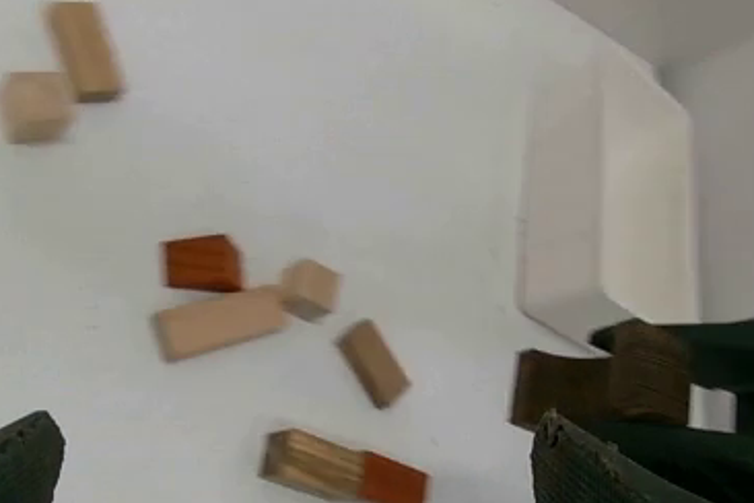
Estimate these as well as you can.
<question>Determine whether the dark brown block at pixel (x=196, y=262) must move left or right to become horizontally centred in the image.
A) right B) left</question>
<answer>A</answer>
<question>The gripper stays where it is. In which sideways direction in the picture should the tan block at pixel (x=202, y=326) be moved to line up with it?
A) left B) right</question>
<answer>B</answer>
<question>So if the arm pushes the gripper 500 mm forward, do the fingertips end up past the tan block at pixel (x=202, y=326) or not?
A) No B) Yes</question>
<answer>B</answer>
